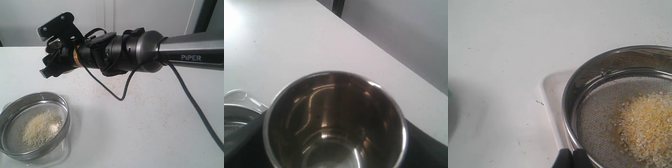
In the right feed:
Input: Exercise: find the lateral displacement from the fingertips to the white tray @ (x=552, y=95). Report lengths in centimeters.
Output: Left by 2.5 cm.
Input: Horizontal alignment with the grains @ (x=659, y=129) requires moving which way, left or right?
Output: Right.
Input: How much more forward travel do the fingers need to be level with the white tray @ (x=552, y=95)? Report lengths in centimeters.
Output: 21.6 cm.
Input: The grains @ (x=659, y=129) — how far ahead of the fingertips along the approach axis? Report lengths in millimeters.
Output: 146 mm.
